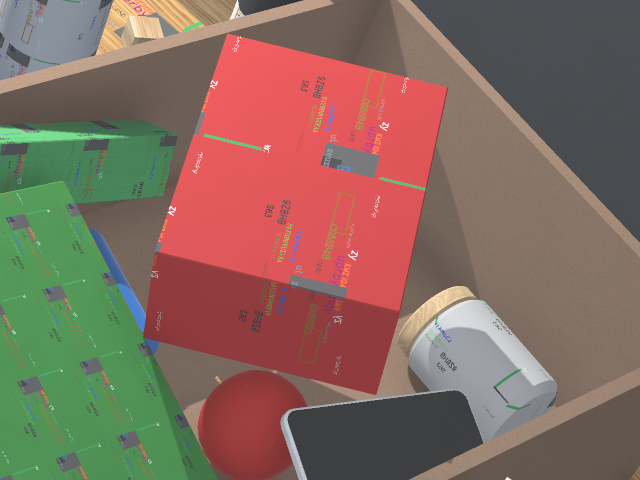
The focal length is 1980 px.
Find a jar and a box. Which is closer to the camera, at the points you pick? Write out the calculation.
Jar: at (476, 361), depth ≈ 145.2 cm
Box: at (296, 215), depth ≈ 127.9 cm
Depths: 127.9 < 145.2
Closer: box
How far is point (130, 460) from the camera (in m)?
1.25
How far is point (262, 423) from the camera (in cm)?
133.9
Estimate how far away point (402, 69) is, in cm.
156.9
